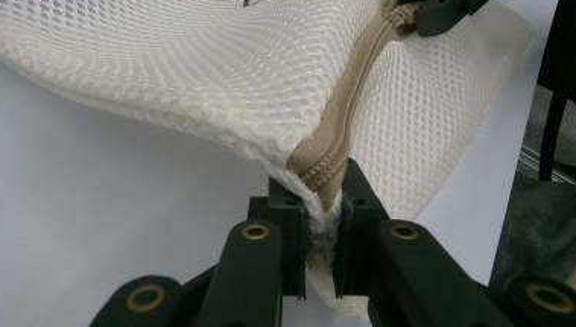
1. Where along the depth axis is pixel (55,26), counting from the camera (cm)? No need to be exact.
roughly 15 cm
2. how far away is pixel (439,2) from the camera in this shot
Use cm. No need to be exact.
roughly 18 cm
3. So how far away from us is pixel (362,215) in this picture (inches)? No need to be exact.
roughly 3 in
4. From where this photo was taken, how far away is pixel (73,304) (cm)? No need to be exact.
roughly 13 cm
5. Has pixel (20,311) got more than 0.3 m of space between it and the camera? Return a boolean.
false
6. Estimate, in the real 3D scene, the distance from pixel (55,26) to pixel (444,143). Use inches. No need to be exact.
roughly 8 in
